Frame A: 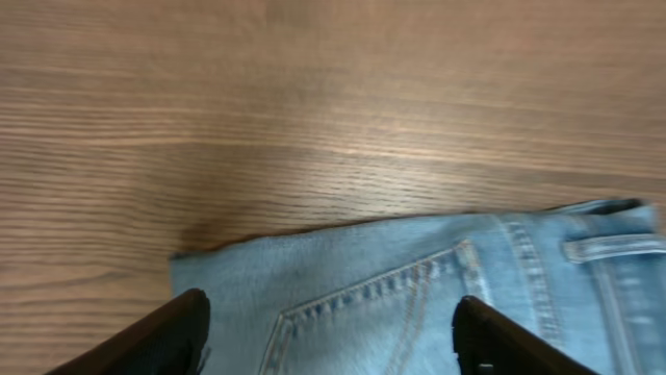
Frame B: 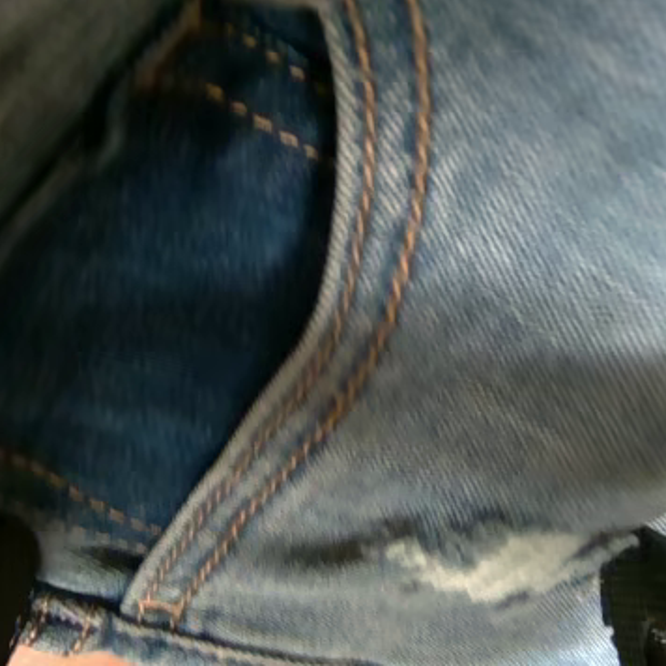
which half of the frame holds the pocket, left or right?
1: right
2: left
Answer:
2: left
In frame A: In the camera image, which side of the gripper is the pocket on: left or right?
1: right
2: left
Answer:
1: right
